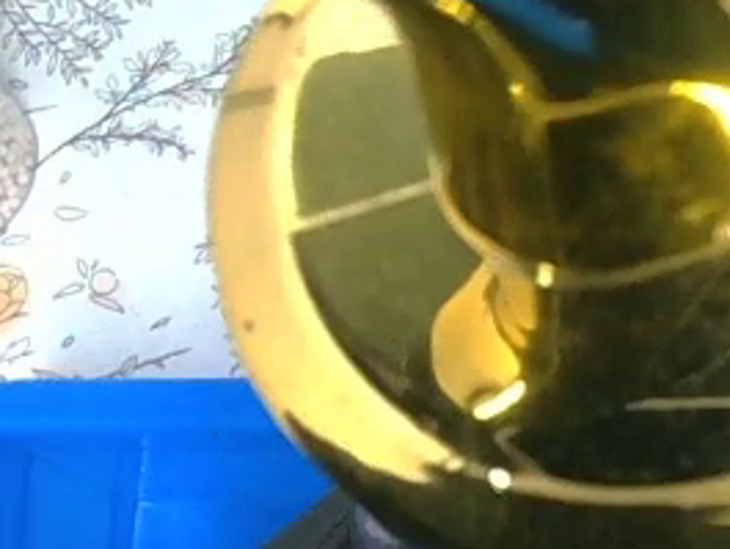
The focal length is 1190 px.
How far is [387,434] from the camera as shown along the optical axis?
0.295 feet

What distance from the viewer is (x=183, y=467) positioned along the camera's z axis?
28.0cm

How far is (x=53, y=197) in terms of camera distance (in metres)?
0.362

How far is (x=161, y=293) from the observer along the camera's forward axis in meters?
0.347

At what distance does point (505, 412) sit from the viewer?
88 millimetres

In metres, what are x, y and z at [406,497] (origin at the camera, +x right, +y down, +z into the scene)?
(0.003, 0.016, 0.088)

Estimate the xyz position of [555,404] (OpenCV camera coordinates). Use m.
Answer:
(0.014, 0.010, 0.087)

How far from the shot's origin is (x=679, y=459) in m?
0.083

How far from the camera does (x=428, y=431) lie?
89mm

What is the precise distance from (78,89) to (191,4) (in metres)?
0.041

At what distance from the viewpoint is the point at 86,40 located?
1.242 feet

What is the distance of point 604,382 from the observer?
8.6 centimetres

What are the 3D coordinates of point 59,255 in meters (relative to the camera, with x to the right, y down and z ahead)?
(-0.081, -0.004, 0.356)
